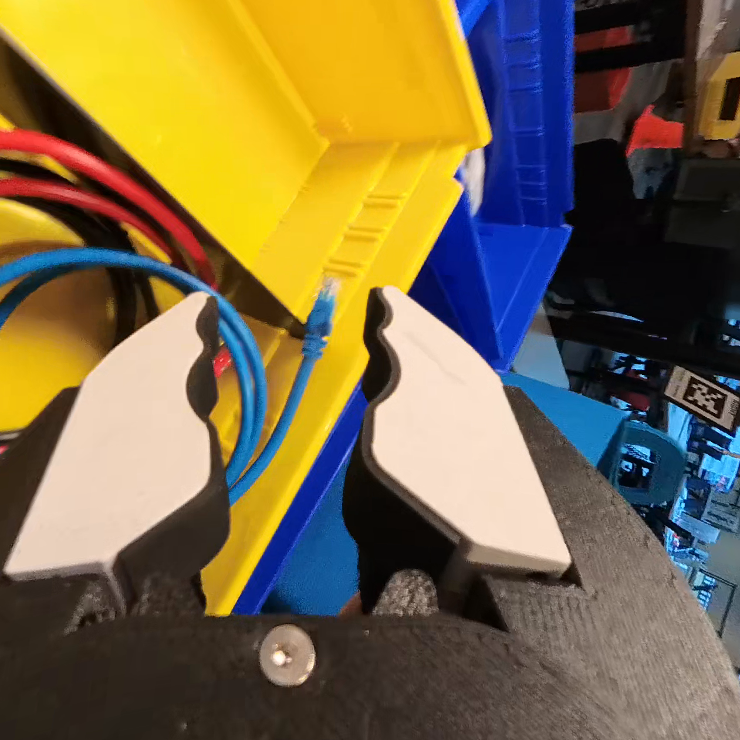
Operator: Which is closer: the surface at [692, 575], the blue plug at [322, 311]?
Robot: The blue plug at [322, 311].
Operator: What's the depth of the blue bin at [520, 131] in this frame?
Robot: 486 millimetres.
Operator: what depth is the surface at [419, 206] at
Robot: 252 millimetres.
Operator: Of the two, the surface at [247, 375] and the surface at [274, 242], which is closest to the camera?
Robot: The surface at [247, 375].
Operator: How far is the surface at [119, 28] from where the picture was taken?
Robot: 181 millimetres.
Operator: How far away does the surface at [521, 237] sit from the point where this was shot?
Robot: 593 millimetres.
